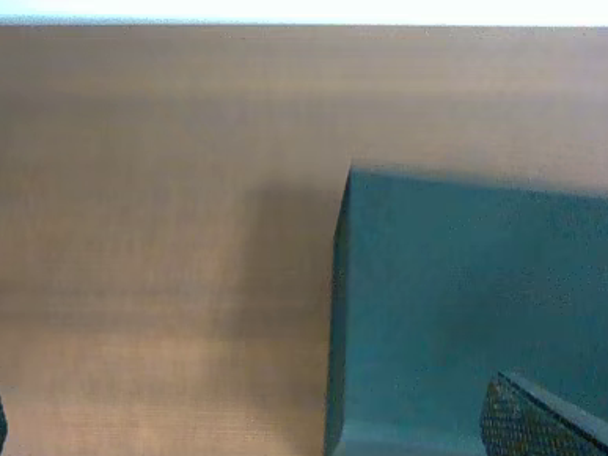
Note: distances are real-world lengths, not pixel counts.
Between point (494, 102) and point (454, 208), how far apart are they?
0.261 m

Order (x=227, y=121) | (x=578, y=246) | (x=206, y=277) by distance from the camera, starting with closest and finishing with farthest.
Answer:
(x=578, y=246) < (x=206, y=277) < (x=227, y=121)

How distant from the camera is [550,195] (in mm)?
359

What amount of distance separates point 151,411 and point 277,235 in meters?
0.169

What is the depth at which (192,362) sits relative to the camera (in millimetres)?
349

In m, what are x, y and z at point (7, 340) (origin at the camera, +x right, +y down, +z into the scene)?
(-0.212, 0.081, 0.343)

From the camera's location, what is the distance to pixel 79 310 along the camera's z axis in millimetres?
363

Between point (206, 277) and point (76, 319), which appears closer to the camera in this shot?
point (76, 319)

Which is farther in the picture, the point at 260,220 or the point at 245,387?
the point at 260,220

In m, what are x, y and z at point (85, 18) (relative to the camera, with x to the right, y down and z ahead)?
(-0.267, -0.257, 0.594)

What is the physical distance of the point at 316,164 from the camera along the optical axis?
47.7 centimetres

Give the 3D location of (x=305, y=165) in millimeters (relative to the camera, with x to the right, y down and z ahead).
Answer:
(0, -57, 475)

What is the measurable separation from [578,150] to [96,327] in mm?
469

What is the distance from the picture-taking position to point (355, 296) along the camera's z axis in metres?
0.296

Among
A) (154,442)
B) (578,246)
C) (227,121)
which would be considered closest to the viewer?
(154,442)

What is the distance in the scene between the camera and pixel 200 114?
19.88 inches

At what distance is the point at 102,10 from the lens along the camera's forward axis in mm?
594

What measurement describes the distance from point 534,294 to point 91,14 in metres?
0.572

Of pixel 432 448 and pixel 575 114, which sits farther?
pixel 575 114

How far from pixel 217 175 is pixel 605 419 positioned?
0.327 m

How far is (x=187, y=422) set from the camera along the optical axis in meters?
0.325

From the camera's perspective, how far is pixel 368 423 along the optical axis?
253mm

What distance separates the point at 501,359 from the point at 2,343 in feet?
1.061
